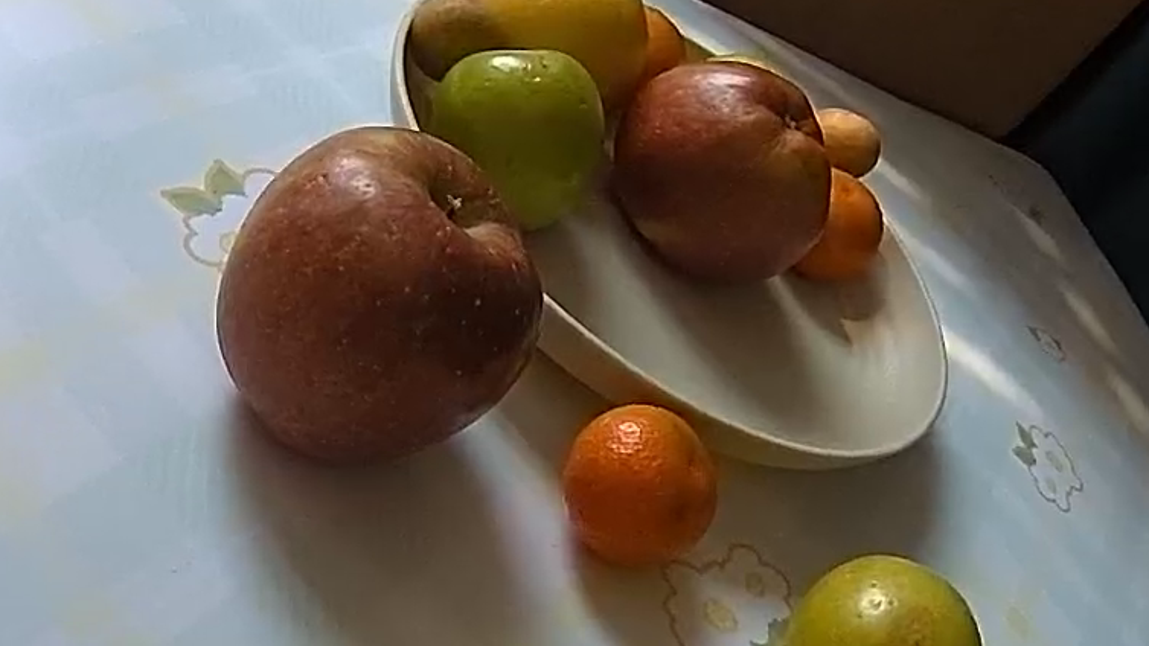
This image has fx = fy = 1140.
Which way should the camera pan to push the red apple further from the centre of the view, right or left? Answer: Right.
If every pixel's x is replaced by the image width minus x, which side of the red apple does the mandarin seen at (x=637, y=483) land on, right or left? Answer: Left.
